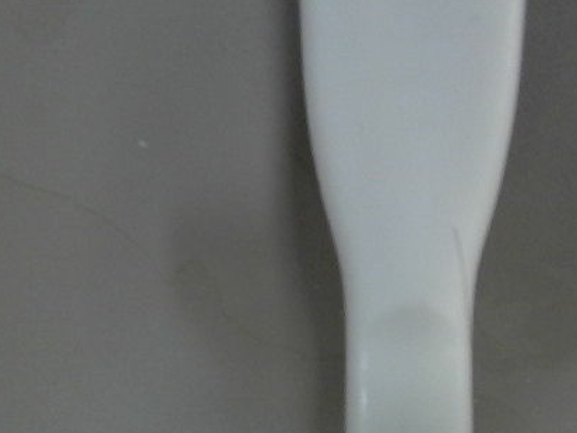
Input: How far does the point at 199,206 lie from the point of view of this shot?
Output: 0.190 m
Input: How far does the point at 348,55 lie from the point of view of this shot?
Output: 0.146 m
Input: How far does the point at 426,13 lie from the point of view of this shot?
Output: 0.143 m
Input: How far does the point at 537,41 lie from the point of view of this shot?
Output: 0.170 m
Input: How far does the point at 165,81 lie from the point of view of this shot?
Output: 0.185 m
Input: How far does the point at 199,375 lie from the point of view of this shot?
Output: 0.200 m
